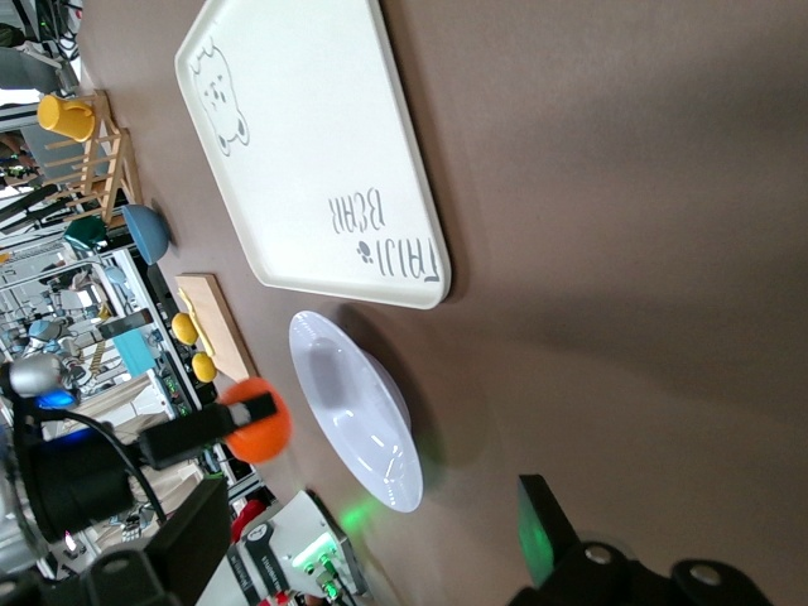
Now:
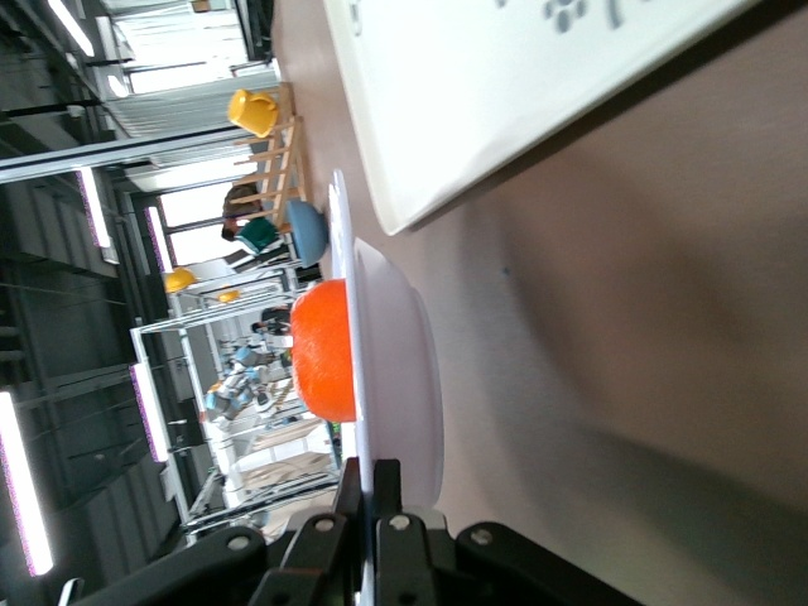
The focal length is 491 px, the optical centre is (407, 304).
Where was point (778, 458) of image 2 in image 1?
[440, 407]
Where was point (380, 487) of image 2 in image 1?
on the gripper
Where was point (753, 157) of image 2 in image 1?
[423, 329]
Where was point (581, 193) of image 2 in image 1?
[377, 314]
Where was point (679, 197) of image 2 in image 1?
[408, 331]
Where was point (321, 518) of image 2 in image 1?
on the gripper
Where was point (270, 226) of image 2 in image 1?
[100, 223]
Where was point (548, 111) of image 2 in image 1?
[361, 282]
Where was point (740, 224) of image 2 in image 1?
[423, 344]
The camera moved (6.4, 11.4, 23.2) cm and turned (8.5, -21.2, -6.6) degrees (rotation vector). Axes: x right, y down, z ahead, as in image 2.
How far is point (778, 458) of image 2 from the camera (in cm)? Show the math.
In image 1: (440, 407)
Lens distortion: small
Corrected for the turn = (440, 407) rotated by (-8.5, 21.2, 6.6) degrees = (624, 516)
Parallax in x = 624 − 778 = -154 px
Pixels from centre = 624 − 407 = 217 px
Depth = (focal length × move right − pixels from centre × move ahead) / parallax = (491 × 6.4 − 217 × 23.2) / (-154) = (3142.4 − 5034.4) / (-154) = -1892 / (-154) = 12.3 cm
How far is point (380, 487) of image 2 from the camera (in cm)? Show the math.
In image 1: it moves with the camera, so can't triangulate
Estimated depth ≈ 13.7 cm
